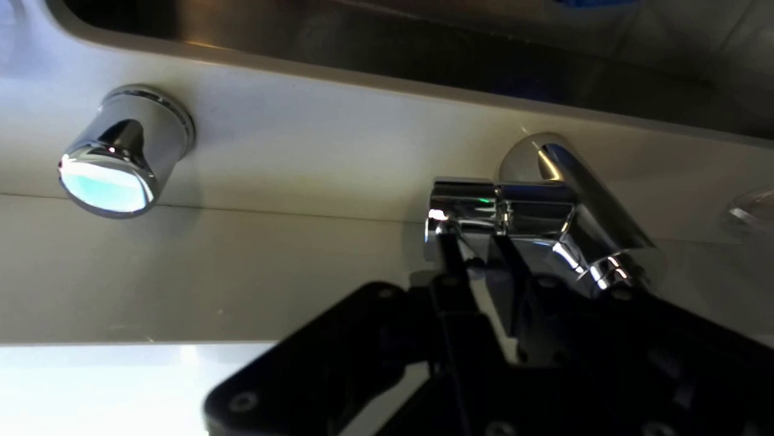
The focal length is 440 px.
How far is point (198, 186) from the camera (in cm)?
27.4
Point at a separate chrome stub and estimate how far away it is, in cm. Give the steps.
Position in the image: (129, 146)
Endpoints: (88, 210), (163, 95)
Apparent size = sqrt((163 - 88)^2 + (210 - 95)^2) = 137 px
Real size: about 6.8 cm
Depth = focal length * real size / apparent size = 440 * 6.8 / 137 = 21.8 cm
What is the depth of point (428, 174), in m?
0.299
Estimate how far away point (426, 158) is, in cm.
29.1
